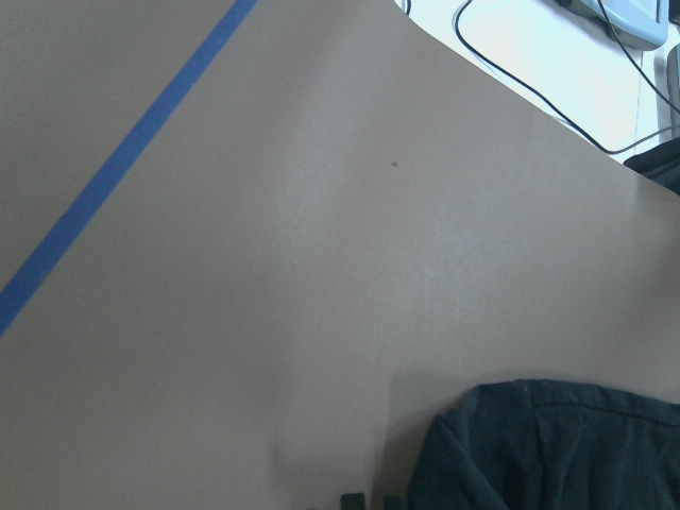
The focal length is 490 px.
camera-to-spot at (422, 380) distance (cm) ... 25
the spot at (407, 96) / the spot at (499, 429) distance (cm) ... 20
Euclidean the spot at (422, 380)–the spot at (298, 32) (cm) ... 21
distance from camera to the spot at (104, 378) (cm) ... 19
